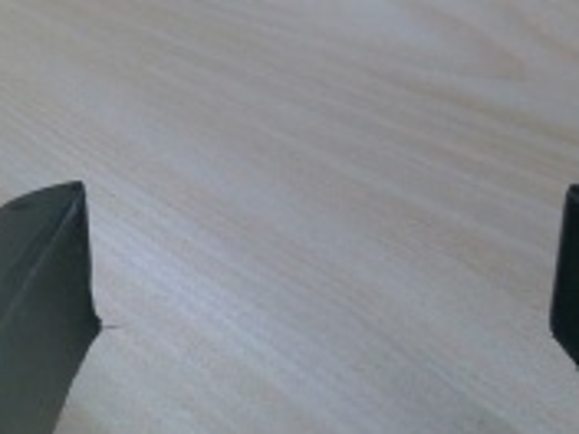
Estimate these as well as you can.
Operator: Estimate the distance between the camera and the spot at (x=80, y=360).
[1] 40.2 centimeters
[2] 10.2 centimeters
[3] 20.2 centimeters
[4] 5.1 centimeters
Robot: 2
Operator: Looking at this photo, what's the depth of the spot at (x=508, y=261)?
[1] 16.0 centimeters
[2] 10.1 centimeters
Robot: 1
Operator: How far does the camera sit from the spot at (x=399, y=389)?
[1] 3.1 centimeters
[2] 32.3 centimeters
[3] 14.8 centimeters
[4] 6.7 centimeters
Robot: 3
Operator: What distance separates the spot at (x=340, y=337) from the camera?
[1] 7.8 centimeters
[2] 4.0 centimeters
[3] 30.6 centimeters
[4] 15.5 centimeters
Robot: 4
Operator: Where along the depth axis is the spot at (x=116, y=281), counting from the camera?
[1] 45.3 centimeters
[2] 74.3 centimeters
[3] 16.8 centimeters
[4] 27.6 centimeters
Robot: 3
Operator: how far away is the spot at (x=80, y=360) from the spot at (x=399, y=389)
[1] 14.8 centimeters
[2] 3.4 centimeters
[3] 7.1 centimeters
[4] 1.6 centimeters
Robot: 3
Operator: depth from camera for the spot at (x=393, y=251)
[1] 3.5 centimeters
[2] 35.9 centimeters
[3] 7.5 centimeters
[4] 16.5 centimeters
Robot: 4
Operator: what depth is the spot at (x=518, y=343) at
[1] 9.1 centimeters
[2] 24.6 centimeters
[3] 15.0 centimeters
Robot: 3
